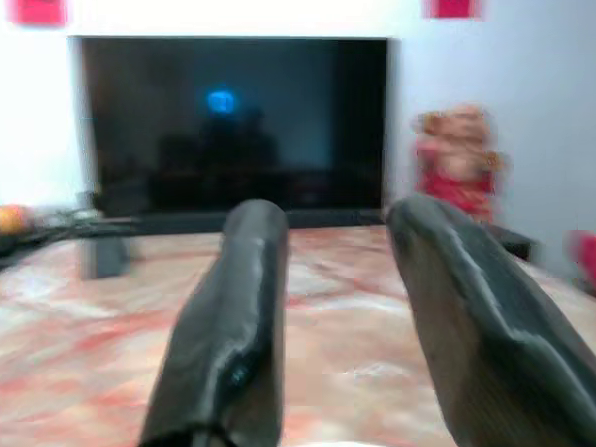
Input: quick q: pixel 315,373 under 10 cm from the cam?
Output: No.
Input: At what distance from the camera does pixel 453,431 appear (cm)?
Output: 8.1 cm.
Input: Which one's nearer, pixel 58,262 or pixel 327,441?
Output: Pixel 327,441.
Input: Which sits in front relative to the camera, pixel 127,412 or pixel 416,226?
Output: Pixel 416,226.
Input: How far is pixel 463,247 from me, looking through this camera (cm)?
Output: 7.2 cm.
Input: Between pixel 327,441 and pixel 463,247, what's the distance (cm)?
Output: 25.6 cm.
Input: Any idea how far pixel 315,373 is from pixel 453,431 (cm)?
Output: 29.5 cm.
